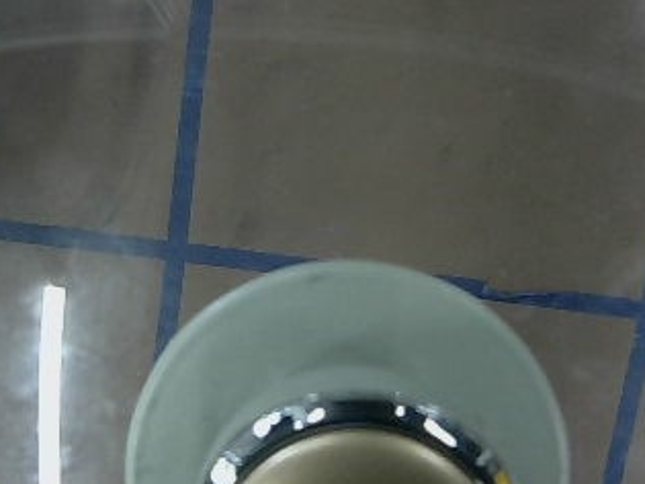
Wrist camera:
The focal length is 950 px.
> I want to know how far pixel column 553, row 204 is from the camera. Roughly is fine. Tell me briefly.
About 46 cm from the camera.
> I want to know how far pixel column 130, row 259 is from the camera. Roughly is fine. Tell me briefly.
About 43 cm from the camera.
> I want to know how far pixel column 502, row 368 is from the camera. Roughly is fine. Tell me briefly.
About 15 cm from the camera.
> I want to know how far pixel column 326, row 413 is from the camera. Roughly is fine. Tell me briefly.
About 13 cm from the camera.
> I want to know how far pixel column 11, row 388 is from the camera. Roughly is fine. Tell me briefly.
About 43 cm from the camera.
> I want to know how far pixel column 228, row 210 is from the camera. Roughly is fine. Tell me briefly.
About 45 cm from the camera.
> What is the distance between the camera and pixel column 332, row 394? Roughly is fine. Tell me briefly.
13 cm.
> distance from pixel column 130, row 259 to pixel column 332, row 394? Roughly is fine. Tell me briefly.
I'd say 31 cm.
